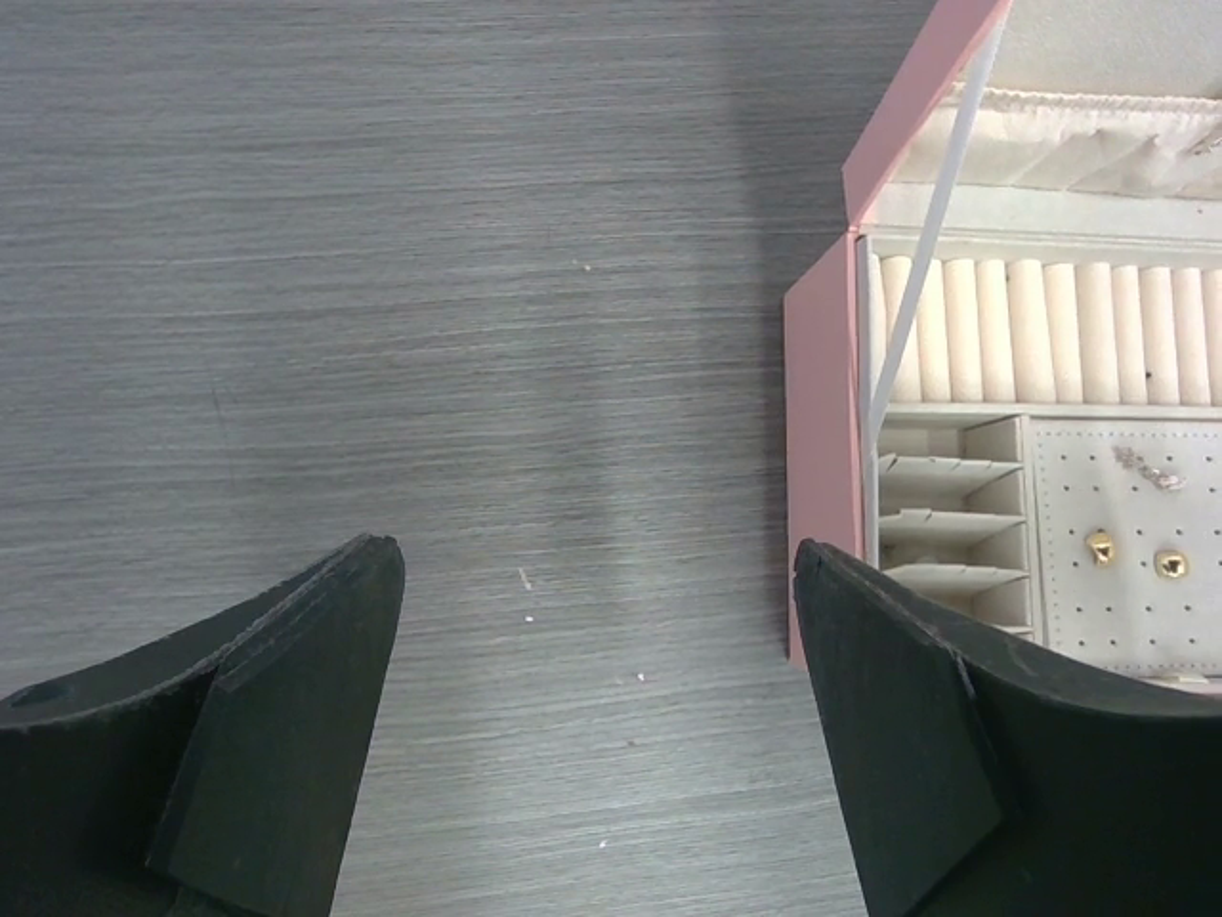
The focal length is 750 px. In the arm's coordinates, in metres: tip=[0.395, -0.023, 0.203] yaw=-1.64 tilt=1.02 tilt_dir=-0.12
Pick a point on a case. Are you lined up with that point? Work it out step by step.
Case: pixel (1003, 344)
Where the gripper would land, going straight down: (564, 564)
Offset right in the picture: about 0.168 m
Offset up in the picture: about 0.083 m
Picture right, in the arm's axes = (cos(yaw), sin(yaw)) = (cos(-1.64), sin(-1.64)) = (-0.069, -0.998)
Picture up, in the arm's axes = (-sin(yaw), cos(yaw)) = (0.998, -0.069)
Move = offset right * picture right + offset up * picture up = 0.168 * (-0.069, -0.998) + 0.083 * (0.998, -0.069) = (0.071, -0.173) m
Target = tip + move = (0.395, -0.023) + (0.071, -0.173) = (0.466, -0.196) m
Distance to move = sqrt(0.071^2 + (-0.173)^2) = 0.187 m
Lined up (within 0.02 m)? 0.187 >= 0.02, so no
